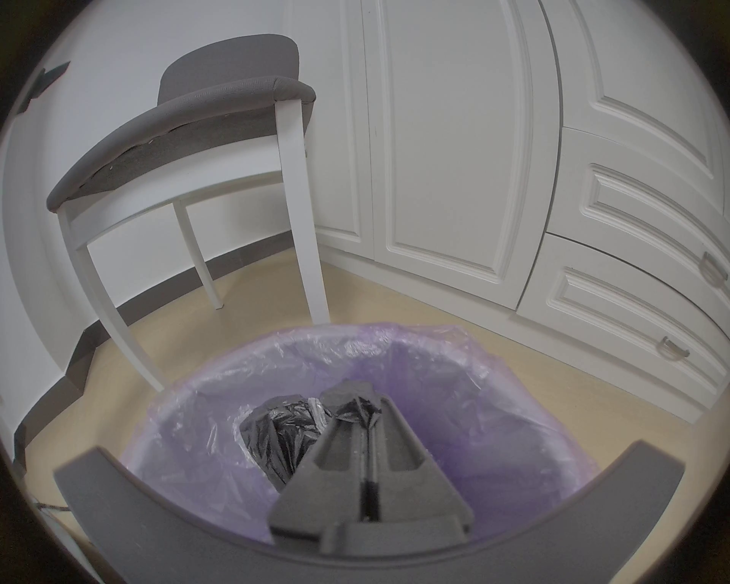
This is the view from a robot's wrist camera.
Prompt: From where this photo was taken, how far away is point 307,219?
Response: 20.2 cm

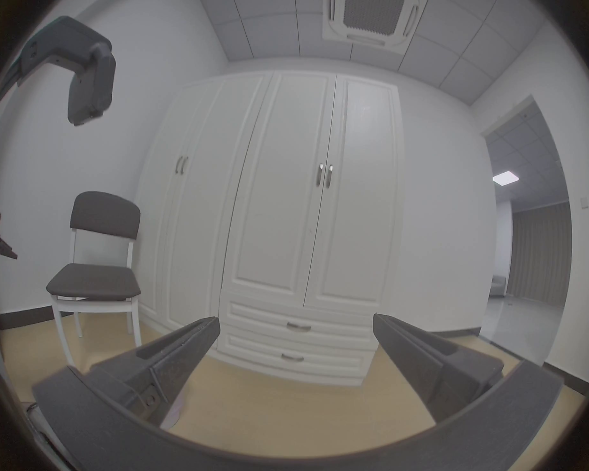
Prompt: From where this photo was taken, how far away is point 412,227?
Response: 119.3 cm

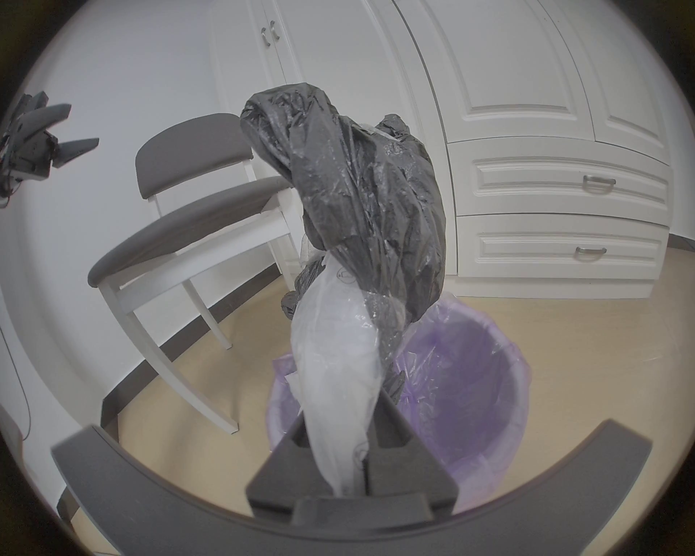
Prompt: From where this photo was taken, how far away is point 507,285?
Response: 45.2 cm

